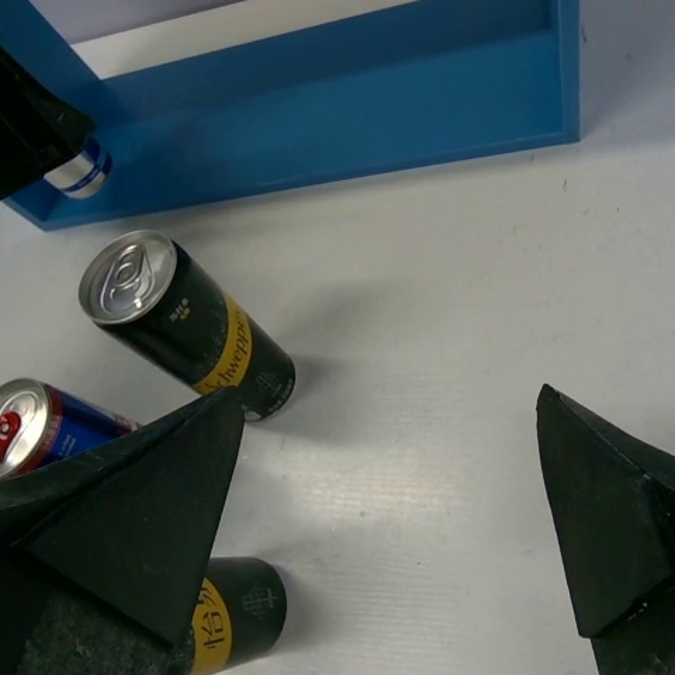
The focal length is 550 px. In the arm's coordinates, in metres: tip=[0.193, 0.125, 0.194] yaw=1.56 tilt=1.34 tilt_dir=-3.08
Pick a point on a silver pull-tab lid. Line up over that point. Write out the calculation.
Silver pull-tab lid: pixel (124, 281)
Where the gripper would land: (493, 508)
Error right in the image ≈ -0.151 m
Error up in the image ≈ 0.089 m
Image right, in the arm's axes = (cos(yaw), sin(yaw)) = (cos(1.56), sin(1.56)) = (0.011, 1.000)
Image up, in the arm's axes = (-sin(yaw), cos(yaw)) = (-1.000, 0.011)
Move = error right * image right + error up * image up = -0.151 * (0.011, 1.000) + 0.089 * (-1.000, 0.011) = (-0.091, -0.150) m
Goal = tip + move = (0.193, 0.125) + (-0.091, -0.150) = (0.102, -0.025) m
Length of the move = sqrt((-0.091)^2 + (-0.150)^2) = 0.175 m
Lined up before moving (within 0.02 m)? 0.175 >= 0.02, so no
